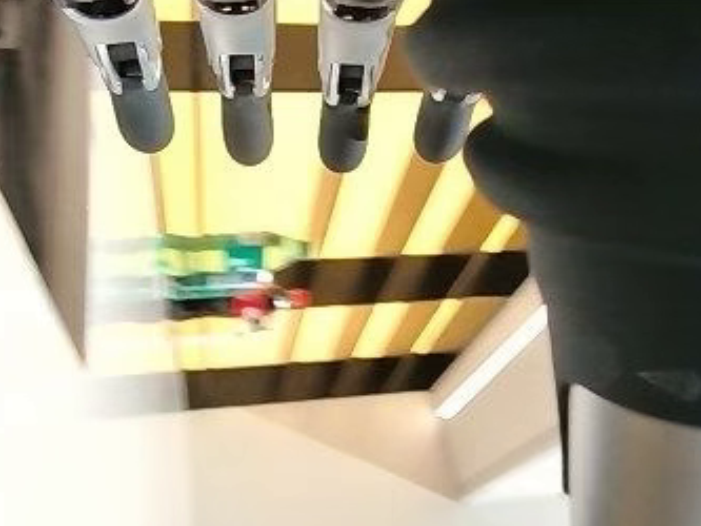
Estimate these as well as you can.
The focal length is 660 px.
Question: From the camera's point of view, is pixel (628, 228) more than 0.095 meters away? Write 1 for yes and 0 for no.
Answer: 0

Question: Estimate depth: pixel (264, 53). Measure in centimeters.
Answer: That's 16.1 centimeters.

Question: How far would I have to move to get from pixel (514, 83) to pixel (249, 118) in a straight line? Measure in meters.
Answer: 0.131 meters

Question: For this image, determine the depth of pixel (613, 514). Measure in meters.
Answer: It's roughly 0.080 meters from the lens.

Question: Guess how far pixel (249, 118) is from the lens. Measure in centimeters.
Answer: About 18.2 centimeters.

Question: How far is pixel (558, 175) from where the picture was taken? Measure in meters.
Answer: It's 0.063 meters away.

